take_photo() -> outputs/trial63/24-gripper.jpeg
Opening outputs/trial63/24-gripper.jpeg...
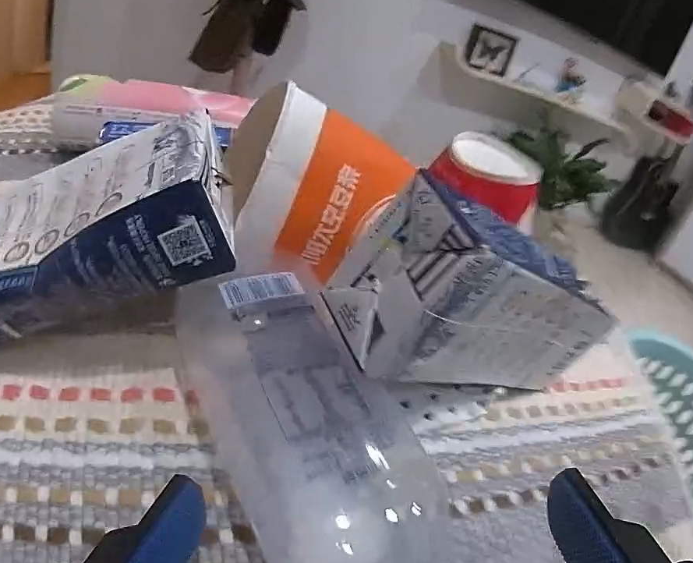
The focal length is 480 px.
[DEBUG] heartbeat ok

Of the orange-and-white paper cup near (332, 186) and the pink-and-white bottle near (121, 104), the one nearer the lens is the orange-and-white paper cup.
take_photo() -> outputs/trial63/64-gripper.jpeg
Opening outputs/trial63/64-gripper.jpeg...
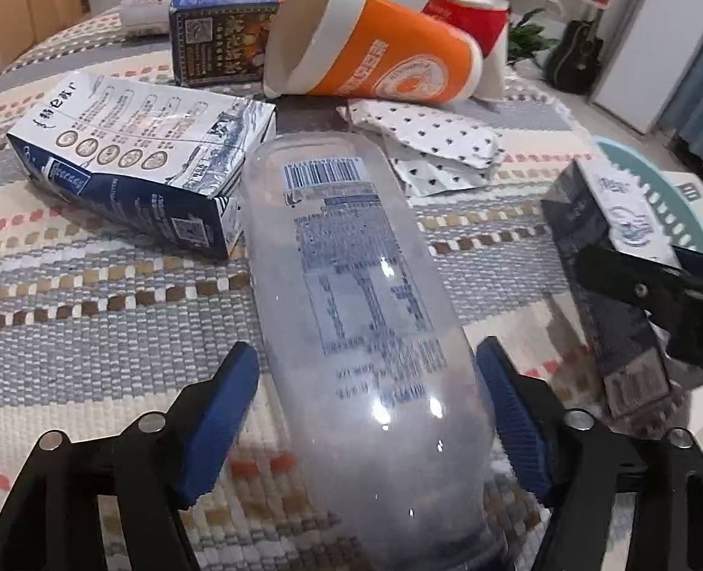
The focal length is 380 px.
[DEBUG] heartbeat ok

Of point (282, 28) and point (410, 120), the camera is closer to point (282, 28).
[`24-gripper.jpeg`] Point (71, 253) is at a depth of 135 millimeters.
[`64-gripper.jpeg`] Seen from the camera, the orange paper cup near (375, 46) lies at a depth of 151 millimeters.
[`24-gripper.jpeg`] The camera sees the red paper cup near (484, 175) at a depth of 228 millimeters.
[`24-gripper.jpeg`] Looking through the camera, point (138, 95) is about 255 millimeters away.
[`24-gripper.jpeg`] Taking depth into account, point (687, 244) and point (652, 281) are 330 millimeters apart.
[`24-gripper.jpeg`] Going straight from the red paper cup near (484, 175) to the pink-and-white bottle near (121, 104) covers 209 millimeters.
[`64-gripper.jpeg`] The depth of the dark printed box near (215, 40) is 164 millimeters.
